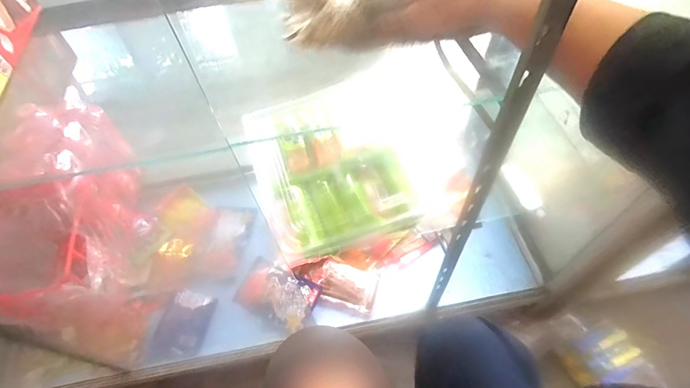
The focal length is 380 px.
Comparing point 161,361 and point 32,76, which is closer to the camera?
point 32,76

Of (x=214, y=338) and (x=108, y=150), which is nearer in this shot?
(x=108, y=150)

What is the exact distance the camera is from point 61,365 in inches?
31.30

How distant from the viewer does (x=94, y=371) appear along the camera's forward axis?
780 mm

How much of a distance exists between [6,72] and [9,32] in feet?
0.170

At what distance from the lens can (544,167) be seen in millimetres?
736

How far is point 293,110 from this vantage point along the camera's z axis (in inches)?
26.42

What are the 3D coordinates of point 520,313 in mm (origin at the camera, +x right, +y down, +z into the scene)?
(434, 297, 942)

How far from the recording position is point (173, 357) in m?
0.808

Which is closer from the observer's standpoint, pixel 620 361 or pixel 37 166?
pixel 37 166

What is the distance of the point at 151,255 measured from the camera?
38.05 inches

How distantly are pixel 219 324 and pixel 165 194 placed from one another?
384 mm

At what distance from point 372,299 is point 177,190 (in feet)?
1.958

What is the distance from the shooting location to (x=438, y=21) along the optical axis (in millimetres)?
358

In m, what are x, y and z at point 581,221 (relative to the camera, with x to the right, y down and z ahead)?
(0.448, 0.053, 0.720)

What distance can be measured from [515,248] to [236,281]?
26.18 inches

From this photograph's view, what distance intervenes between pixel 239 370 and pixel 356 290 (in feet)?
1.181

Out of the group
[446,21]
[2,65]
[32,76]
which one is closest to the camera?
[446,21]

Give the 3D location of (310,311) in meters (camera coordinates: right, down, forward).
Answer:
(-0.075, 0.253, 0.820)

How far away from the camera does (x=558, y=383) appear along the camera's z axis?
2.818 ft

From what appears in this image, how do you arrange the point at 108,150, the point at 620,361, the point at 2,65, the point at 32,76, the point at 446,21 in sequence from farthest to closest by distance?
the point at 620,361
the point at 108,150
the point at 32,76
the point at 2,65
the point at 446,21

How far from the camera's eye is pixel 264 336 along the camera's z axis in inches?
32.67

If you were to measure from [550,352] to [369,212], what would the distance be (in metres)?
0.637
